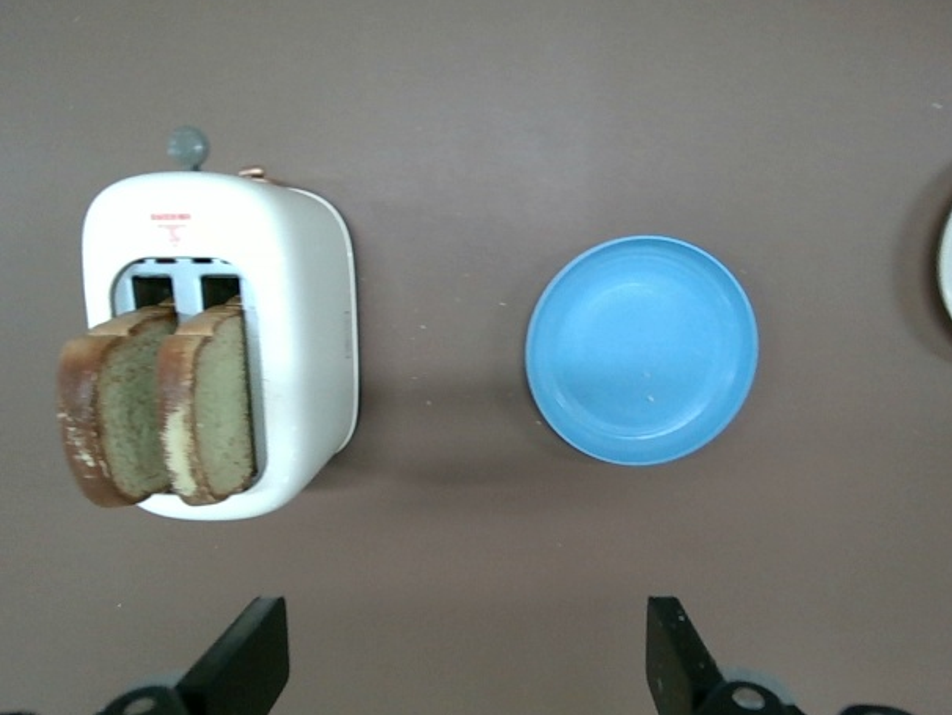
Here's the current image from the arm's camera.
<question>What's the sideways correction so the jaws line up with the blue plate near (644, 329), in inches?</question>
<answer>The arm's lateral step to align the jaws with the blue plate near (644, 329) is 5.1 in to the right.</answer>
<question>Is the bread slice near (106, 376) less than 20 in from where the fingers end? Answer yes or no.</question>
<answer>yes</answer>
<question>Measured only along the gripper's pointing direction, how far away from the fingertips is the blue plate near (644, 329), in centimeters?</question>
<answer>The remaining forward travel before the fingers are even with the blue plate near (644, 329) is 37.7 cm.</answer>
